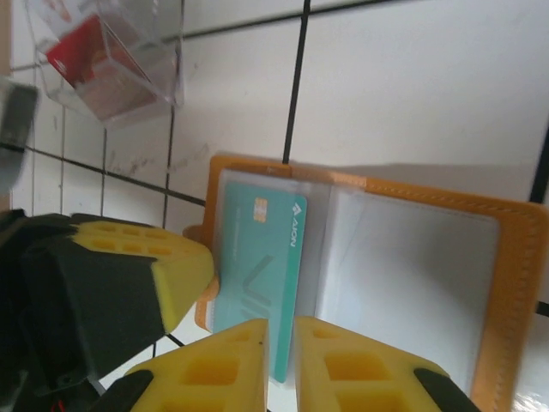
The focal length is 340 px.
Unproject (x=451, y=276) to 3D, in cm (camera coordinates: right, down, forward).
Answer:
(5.9, 2.2, 11.2)

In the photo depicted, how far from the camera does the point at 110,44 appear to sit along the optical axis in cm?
19.7

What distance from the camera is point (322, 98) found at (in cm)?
15.0

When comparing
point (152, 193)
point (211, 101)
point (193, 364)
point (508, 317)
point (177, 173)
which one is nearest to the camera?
point (193, 364)

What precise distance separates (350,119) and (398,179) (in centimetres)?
3.3

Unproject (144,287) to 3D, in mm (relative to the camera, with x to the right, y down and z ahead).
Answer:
(-53, 32, 138)

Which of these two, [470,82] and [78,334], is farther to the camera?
[78,334]

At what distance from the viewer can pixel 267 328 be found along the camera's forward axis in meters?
0.08

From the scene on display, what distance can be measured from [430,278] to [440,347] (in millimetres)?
23

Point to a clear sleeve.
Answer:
[103,69]

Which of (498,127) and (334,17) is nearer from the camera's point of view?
(498,127)

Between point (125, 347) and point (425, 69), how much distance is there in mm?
160

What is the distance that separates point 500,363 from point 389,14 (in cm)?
12.7

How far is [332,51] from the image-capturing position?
14.6 cm

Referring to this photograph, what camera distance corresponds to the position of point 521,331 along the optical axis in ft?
0.33

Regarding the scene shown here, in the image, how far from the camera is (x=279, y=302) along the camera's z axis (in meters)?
0.15

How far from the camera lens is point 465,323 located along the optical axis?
110mm

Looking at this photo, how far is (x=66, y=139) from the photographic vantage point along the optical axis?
0.35m
